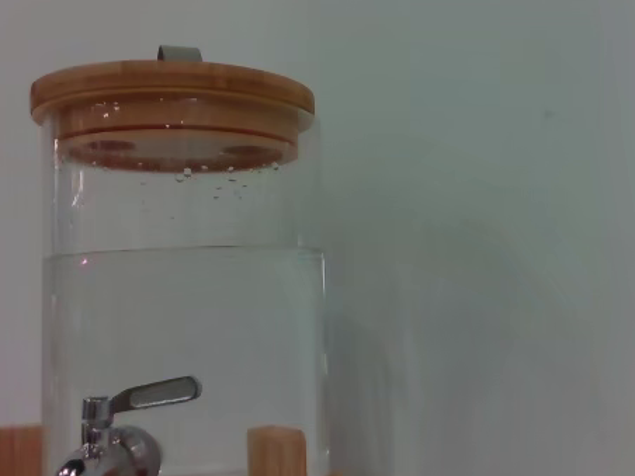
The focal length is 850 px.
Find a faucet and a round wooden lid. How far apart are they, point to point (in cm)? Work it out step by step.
Faucet: at (115, 464), depth ≈ 38.8 cm
Round wooden lid: at (65, 87), depth ≈ 42.2 cm
Gap across the image ≈ 17.9 cm
Depth gap = 42.2 - 38.8 = 3.4 cm
Total distance = √(gap across the image² + depth gap²) = √(17.9² + 3.4²) = 18.2 cm
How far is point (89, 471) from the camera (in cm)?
37.6
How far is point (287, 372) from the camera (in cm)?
43.5
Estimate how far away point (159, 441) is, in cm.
41.2
